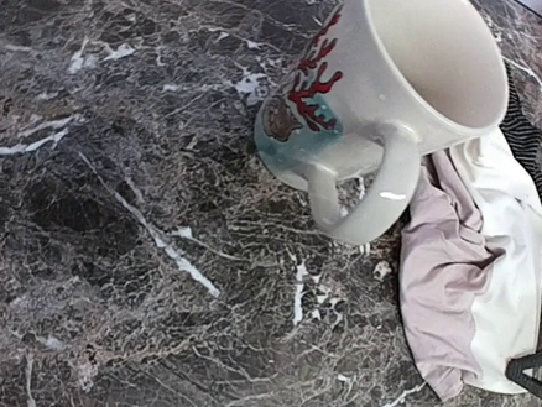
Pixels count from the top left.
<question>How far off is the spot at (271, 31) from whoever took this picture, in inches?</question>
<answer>Roughly 12.0 in.</answer>
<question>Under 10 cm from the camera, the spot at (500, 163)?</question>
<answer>No</answer>
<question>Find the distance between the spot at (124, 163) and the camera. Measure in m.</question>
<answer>Estimated at 0.239 m.</answer>
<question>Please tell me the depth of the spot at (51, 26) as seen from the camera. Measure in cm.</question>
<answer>Depth: 23.6 cm.</answer>
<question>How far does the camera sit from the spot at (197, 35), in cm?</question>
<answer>Roughly 27.8 cm from the viewpoint.</answer>
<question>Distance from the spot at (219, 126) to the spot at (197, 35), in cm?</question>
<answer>Close to 7.1 cm.</answer>
